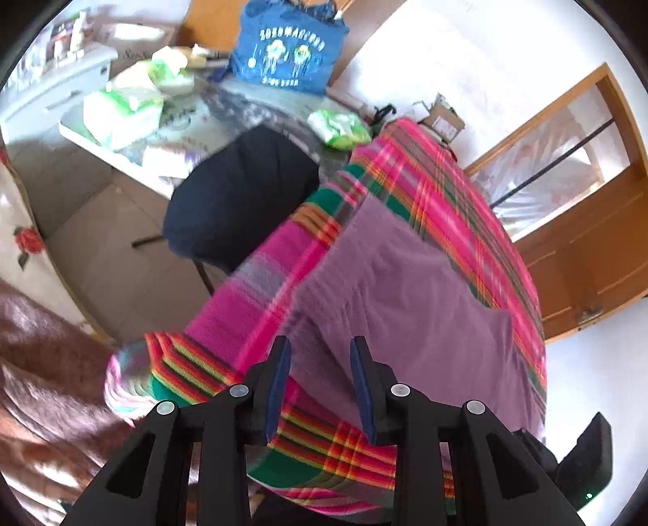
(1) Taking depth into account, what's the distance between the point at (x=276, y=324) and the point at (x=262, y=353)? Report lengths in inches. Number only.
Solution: 0.8
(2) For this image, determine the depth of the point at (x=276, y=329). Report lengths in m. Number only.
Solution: 0.150
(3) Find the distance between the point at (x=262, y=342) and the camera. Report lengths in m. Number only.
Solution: 0.142
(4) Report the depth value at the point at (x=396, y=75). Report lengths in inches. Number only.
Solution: 40.8
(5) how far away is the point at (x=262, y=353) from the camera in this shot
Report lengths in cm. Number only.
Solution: 14.0
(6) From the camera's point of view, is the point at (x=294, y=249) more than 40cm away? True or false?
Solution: False.
